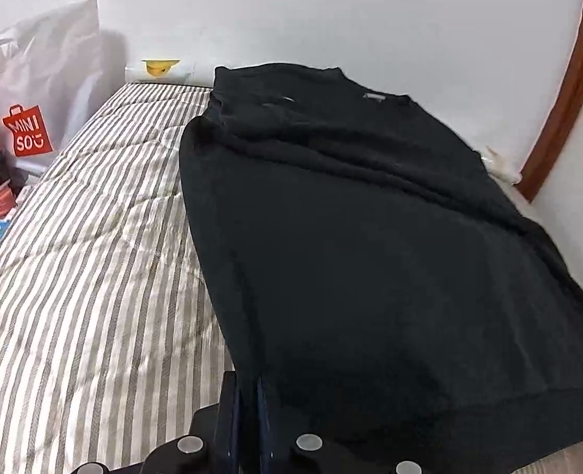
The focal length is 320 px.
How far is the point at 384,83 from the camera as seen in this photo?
1.862 ft

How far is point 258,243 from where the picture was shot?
204mm

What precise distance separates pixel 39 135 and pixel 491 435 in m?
0.635

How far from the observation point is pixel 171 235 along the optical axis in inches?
8.32

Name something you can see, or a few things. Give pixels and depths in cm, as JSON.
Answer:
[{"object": "striped bed", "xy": [83, 302], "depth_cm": 15.1}, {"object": "black sweater", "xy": [381, 260], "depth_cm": 22.6}]

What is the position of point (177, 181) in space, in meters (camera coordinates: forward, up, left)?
(0.262, 0.050, 0.095)

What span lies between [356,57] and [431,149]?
0.786 feet

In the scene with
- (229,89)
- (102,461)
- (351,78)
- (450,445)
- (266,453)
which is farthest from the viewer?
(351,78)

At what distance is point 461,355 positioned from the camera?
0.607 ft

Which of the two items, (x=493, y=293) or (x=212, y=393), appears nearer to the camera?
(x=212, y=393)

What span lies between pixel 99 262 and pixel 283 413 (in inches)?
6.05

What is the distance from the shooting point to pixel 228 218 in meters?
0.216

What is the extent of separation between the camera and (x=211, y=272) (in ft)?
0.557

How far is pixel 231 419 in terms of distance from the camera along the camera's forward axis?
7.9 centimetres

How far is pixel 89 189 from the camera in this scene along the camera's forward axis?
8.93 inches

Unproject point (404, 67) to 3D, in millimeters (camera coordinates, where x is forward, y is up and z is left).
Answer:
(547, 340, -230)

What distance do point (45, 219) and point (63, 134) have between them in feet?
1.058
